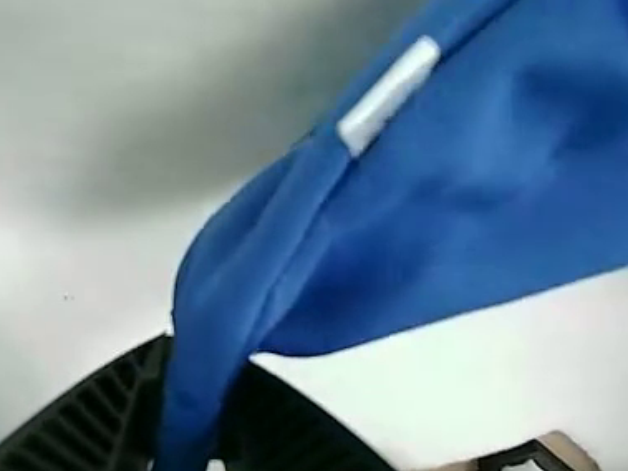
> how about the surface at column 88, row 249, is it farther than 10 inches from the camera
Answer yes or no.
No.
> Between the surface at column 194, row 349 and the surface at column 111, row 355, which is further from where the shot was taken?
The surface at column 111, row 355.
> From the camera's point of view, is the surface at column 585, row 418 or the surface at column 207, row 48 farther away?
The surface at column 585, row 418.
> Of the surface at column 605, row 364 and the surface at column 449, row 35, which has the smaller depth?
The surface at column 449, row 35.
